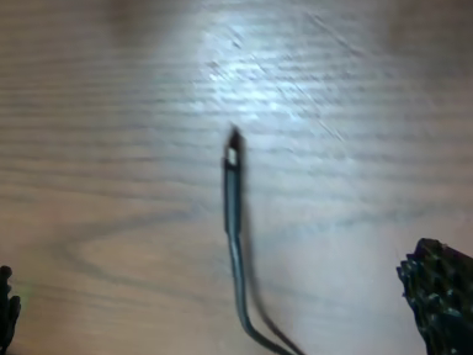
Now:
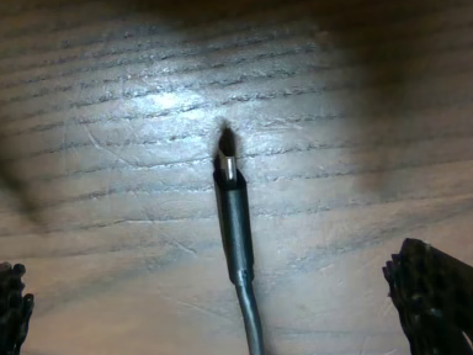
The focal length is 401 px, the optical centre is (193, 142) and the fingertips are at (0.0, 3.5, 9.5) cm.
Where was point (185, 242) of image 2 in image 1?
[202, 202]
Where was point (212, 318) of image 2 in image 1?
[216, 264]
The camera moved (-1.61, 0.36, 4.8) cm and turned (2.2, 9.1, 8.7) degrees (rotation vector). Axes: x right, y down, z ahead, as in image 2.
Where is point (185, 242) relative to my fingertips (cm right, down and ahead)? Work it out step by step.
Same point in image 1: (202, 202)
Lens distortion: small
With the camera's turn undone = (202, 202) rotated by (-2.2, -9.1, -8.7) degrees = (148, 221)
Disparity in x = 148 − 185 = -37 px
Pixels from centre = 148 − 193 = -45 px
Depth = (focal length × move right − pixels from centre × move ahead) / disparity = (401 × (-1.61) − (-45) × 4.8) / (-37) = (-645.61 − (-216)) / (-37) = -429.61 / (-37) = 11.6 cm
Right of the camera = (x − centre x) × depth / focal length = (185 − 193) × 11.6 / 401 = -0.2 cm
Down from the camera = (y − centre y) × depth / focal length = (242 − 142) × 11.6 / 401 = 2.9 cm
From the fingertips = (right, down, depth) − fingertips = (-0.2, 2.9, 11.6) − (0.0, 3.5, 9.5) = (-0.2, -0.6, 2.1) cm
Between the fingers? no
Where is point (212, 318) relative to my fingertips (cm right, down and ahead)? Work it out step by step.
Same point in image 1: (216, 264)
Lens distortion: small
With the camera's turn undone = (216, 264) rotated by (-2.2, -9.1, -8.7) degrees = (172, 281)
Disparity in x = 172 − 212 = -40 px
Pixels from centre = 172 − 193 = -21 px
Depth = (focal length × move right − pixels from centre × move ahead) / disparity = (401 × (-1.61) − (-21) × 4.8) / (-40) = (-645.61 − (-100.8)) / (-40) = -544.81 / (-40) = 13.6 cm
Right of the camera = (x − centre x) × depth / focal length = (212 − 193) × 13.6 / 401 = 0.6 cm
Down from the camera = (y − centre y) × depth / focal length = (318 − 142) × 13.6 / 401 = 6.0 cm
From the fingertips = (right, down, depth) − fingertips = (0.6, 6.0, 13.6) − (0.0, 3.5, 9.5) = (0.6, 2.5, 4.1) cm
Between the fingers? no
